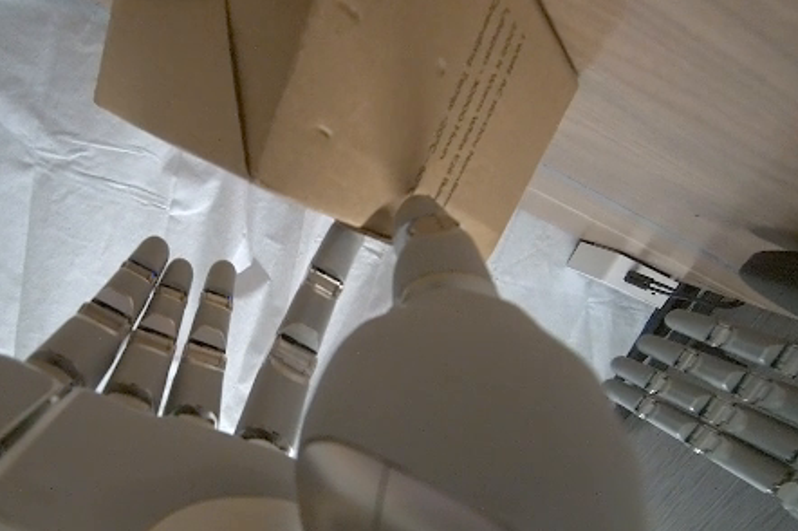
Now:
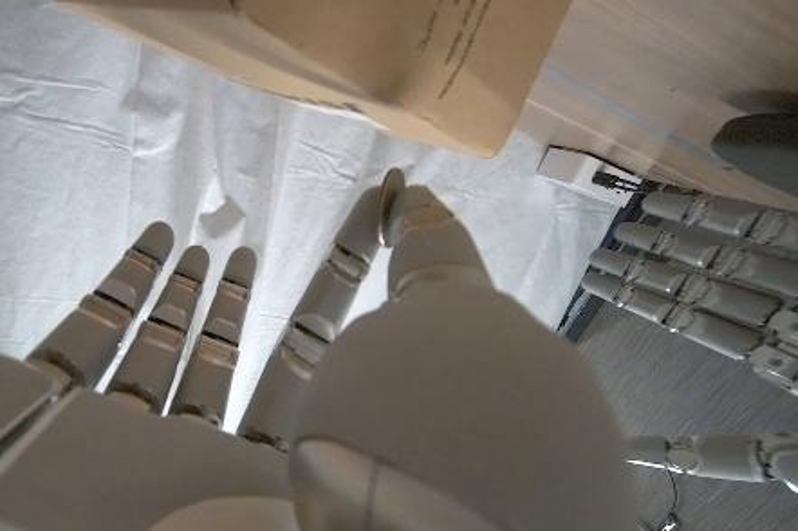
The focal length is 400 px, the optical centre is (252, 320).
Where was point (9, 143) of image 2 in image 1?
[58, 195]
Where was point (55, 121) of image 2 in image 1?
[101, 179]
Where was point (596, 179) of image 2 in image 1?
[629, 279]
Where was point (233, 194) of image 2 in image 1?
[260, 257]
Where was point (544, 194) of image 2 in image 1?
[574, 286]
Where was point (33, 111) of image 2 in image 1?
[83, 169]
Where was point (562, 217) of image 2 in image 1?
[594, 311]
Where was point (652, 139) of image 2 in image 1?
[684, 251]
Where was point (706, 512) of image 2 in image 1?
out of view
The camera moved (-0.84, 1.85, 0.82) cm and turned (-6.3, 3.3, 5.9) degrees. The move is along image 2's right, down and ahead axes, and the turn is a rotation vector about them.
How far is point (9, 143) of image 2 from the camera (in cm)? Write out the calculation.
Match in image 1: (58, 195)
Lens distortion: small, but non-square pixels can throw off triangulation
Estimated depth ≈ 49.8 cm
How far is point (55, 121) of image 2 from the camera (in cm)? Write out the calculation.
Match in image 1: (101, 179)
Lens distortion: small, but non-square pixels can throw off triangulation
Estimated depth ≈ 50.0 cm
